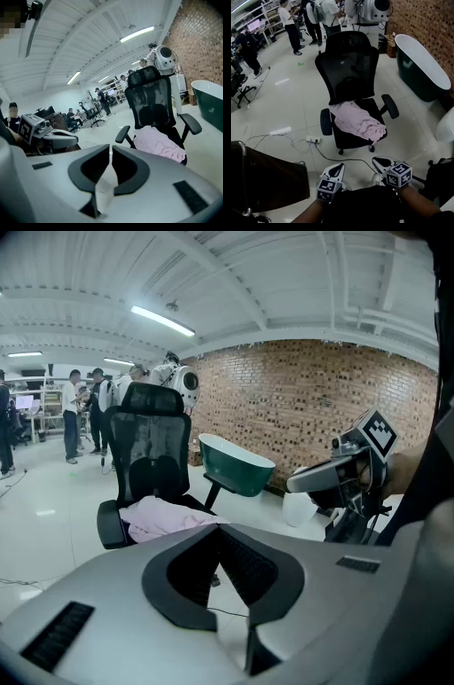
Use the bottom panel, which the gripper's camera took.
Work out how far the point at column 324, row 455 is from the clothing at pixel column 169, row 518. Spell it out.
One hundred ninety-nine centimetres.

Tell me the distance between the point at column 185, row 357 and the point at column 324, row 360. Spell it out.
Three hundred twenty-five centimetres.

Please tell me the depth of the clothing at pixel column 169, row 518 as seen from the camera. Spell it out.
Fifty-six centimetres.

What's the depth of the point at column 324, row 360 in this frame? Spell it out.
One hundred forty-three centimetres.

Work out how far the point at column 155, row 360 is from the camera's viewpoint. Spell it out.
Three hundred eighty-seven centimetres.

